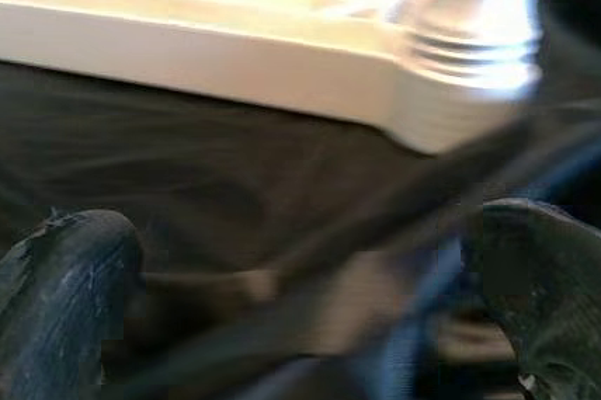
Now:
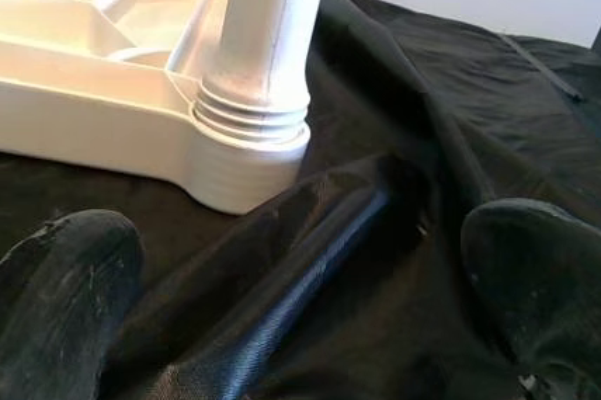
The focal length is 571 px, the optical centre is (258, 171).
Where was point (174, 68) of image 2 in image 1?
[388, 21]
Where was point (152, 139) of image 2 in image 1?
[361, 84]
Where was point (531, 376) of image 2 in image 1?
on the gripper
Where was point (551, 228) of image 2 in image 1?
on the gripper
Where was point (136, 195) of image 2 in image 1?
[344, 138]
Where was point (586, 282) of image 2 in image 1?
on the gripper
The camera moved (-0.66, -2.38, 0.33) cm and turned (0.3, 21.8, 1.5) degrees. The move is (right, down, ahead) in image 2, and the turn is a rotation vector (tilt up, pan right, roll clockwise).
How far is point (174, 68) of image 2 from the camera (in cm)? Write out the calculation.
In image 1: (388, 21)
Lens distortion: small
Without the rotation = (388, 21) rotated by (-0.3, -21.8, -1.5) degrees = (164, 25)
Disparity in y = 25 - 68 = -43 px
Pixels from centre = 25 - 171 = -146 px
Depth = (focal length * move down - pixels from centre * move ahead) / disparity = (571 * (-2.38) - (-146) * 0.33) / (-43) = (-1358.98 - (-48.18)) / (-43) = -1310.8 / (-43) = 30.5 cm
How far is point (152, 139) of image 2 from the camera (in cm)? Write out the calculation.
In image 1: (361, 84)
Lens distortion: small
Without the rotation = (361, 84) rotated by (-0.3, -21.8, -1.5) degrees = (139, 87)
Disparity in y = 87 - 139 = -52 px
Pixels from centre = 87 - 171 = -84 px
Depth = (focal length * move down - pixels from centre * move ahead) / disparity = (571 * (-2.38) - (-84) * 0.33) / (-52) = (-1358.98 - (-27.72)) / (-52) = -1331.26 / (-52) = 25.6 cm
